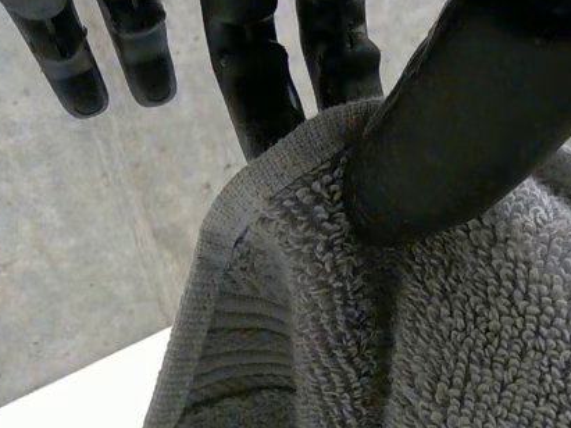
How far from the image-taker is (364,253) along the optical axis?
10.1 centimetres

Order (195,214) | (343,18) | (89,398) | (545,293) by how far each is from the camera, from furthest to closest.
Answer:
(195,214)
(89,398)
(343,18)
(545,293)

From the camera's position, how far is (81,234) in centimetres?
63.7

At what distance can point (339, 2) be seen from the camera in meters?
0.15

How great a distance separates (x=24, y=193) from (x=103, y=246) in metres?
0.10

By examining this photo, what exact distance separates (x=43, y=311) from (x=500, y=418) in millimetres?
612

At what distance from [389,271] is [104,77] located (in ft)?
2.01

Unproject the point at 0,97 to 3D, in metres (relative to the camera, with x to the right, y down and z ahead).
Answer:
(-0.296, -0.120, 0.592)

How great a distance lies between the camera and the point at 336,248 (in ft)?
0.33

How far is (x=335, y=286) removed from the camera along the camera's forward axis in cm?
10.1

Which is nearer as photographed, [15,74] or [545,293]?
[545,293]

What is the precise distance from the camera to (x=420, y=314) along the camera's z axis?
0.326 feet

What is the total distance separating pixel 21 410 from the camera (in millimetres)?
567

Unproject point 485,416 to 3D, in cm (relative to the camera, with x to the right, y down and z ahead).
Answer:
(3.6, 3.6, 9.4)

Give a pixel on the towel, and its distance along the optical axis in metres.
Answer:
(493,391), 0.094 metres

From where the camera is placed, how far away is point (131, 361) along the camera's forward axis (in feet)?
2.02

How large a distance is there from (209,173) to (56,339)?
272mm

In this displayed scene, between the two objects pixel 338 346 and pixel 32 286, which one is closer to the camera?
pixel 338 346
